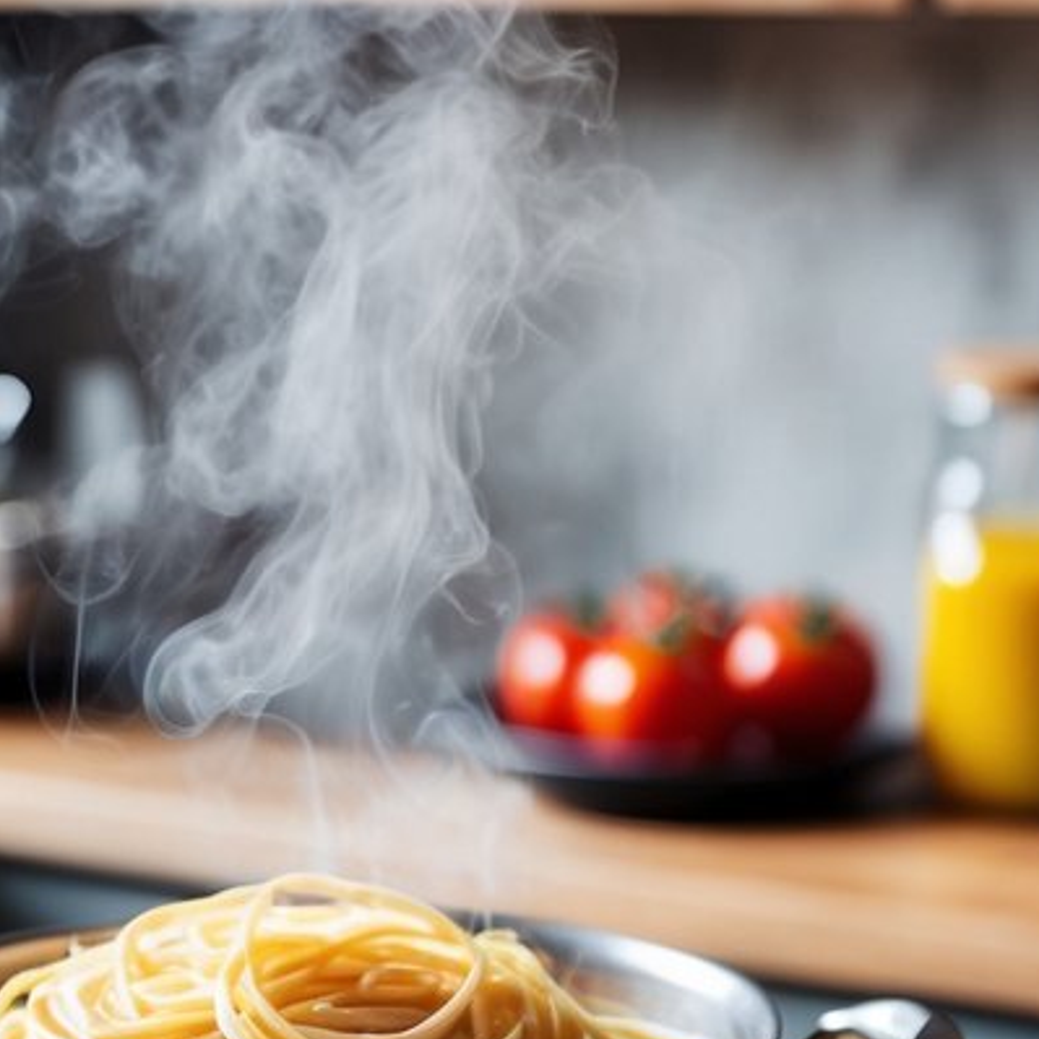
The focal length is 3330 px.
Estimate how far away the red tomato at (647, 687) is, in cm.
253.5
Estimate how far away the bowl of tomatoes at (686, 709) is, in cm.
254.3
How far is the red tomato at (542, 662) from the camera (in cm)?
260.7
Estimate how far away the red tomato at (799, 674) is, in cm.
254.9
